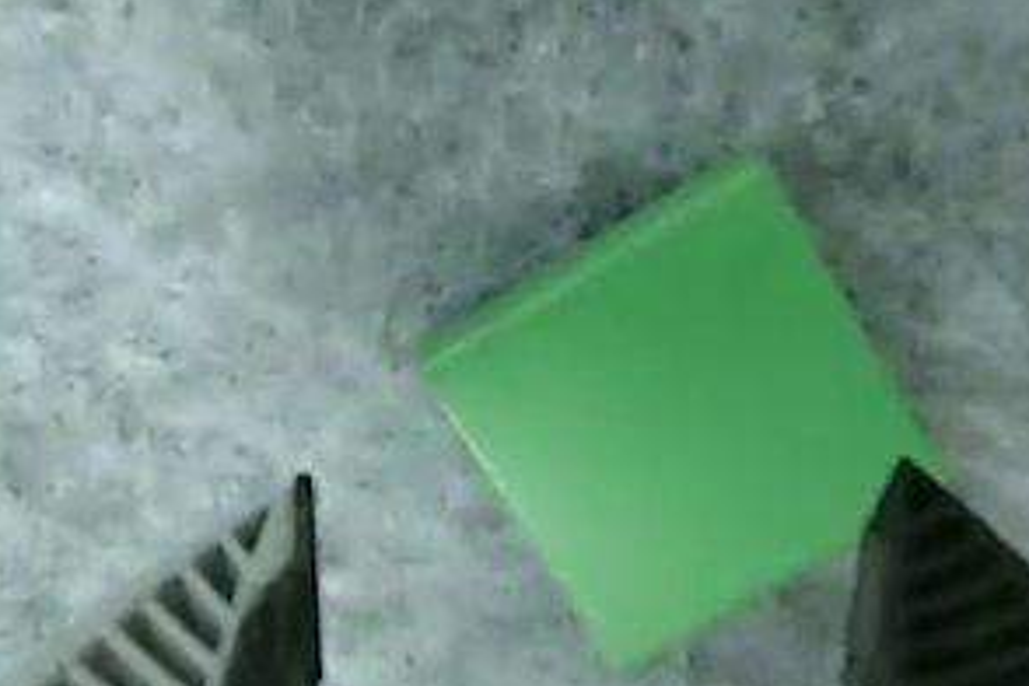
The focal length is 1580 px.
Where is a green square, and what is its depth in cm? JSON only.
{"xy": [673, 404], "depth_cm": 14.0}
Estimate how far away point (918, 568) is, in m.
0.113
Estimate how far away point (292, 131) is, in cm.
14.1
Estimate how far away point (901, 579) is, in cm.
11.2
